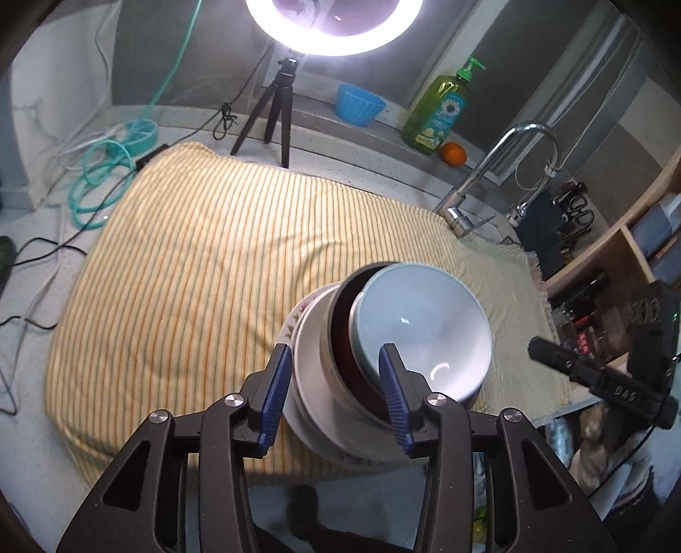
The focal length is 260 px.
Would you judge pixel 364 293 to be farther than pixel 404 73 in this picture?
No

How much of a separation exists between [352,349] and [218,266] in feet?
0.597

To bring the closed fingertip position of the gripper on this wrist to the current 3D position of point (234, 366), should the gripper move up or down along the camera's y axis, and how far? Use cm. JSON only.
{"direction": "down", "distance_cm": 4.3}

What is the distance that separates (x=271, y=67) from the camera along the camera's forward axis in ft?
1.395

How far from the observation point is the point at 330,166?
0.500m

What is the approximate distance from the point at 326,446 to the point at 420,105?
2.097ft

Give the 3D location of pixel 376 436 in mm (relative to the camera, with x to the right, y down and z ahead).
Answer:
(32, 121, 176)

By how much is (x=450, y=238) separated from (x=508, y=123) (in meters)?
0.527

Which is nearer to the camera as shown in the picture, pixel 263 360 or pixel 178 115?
pixel 263 360

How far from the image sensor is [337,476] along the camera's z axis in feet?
0.659

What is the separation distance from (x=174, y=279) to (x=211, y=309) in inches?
2.11

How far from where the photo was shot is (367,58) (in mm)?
432

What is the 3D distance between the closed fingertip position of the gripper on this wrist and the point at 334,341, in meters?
0.032

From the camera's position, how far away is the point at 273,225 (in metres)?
0.314

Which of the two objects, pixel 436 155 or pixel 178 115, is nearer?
pixel 178 115

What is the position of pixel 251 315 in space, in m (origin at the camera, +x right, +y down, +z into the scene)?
(-0.084, 0.034, 0.248)

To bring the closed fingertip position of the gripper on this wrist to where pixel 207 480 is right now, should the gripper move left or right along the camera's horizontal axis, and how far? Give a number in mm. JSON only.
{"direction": "left", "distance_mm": 30}

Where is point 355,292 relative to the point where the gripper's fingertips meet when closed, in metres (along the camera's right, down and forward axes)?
(0.014, -0.027, 0.053)

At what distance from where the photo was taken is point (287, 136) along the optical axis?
39.3 centimetres

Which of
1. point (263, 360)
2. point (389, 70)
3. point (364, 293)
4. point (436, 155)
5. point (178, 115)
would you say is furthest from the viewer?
point (436, 155)

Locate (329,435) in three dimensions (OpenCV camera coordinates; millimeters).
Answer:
(-5, 114, 168)

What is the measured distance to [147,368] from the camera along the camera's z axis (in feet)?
0.590

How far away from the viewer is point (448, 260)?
0.421 meters

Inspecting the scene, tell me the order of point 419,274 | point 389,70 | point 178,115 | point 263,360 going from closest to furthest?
point 419,274 < point 263,360 < point 178,115 < point 389,70

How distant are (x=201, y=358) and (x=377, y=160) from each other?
0.515 metres

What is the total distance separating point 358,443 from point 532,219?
2.524ft

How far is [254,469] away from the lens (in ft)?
0.570
